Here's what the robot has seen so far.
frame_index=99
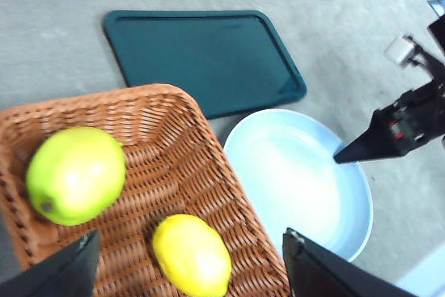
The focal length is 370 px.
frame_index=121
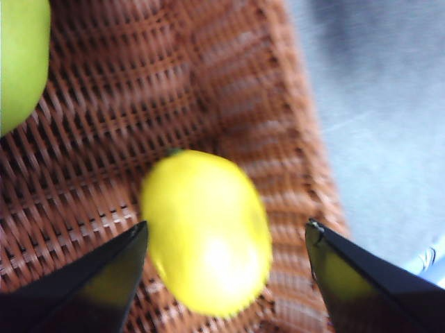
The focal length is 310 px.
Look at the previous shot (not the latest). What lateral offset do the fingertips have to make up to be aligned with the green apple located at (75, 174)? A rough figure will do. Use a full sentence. Measured left/right from the fingertips, the green apple located at (75, 174) sits 9 cm left.
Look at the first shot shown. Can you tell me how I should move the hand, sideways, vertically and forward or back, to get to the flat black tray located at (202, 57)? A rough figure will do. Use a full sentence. The hand-frame displacement from the fingertips to the flat black tray located at (202, 57) is 1 cm right, 4 cm up and 41 cm forward.
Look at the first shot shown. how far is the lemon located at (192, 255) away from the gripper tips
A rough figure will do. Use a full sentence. The lemon located at (192, 255) sits 18 cm from the gripper's fingertips.
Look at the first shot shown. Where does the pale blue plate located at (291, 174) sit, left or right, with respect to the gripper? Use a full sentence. The lateral correction needed for the pale blue plate located at (291, 174) is to the right.
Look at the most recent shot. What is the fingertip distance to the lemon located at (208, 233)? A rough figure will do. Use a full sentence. Measured at the fingertips, my distance to the lemon located at (208, 233) is 1 cm.
